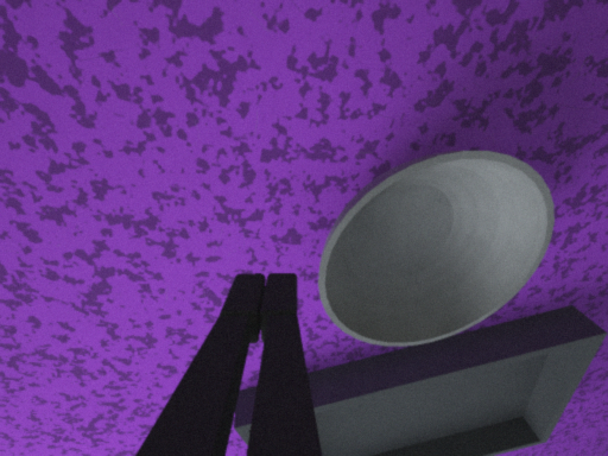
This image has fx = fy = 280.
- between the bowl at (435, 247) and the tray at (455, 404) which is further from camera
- the tray
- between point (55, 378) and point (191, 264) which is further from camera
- point (55, 378)
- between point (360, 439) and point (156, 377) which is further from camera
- point (360, 439)
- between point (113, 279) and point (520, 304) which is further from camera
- point (520, 304)
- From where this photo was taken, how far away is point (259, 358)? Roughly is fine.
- 20 cm
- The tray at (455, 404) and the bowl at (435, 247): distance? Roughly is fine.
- 20 cm
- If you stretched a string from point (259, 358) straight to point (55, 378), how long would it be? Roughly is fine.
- 13 cm
